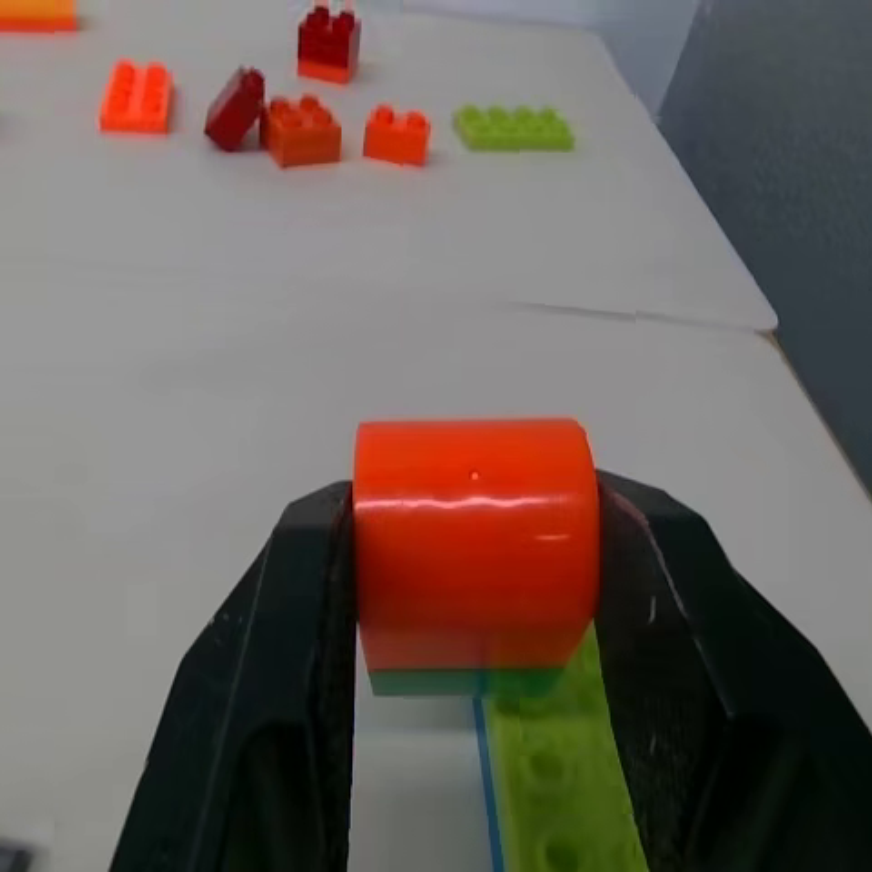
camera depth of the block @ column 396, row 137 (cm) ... 37
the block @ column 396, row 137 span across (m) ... 0.03
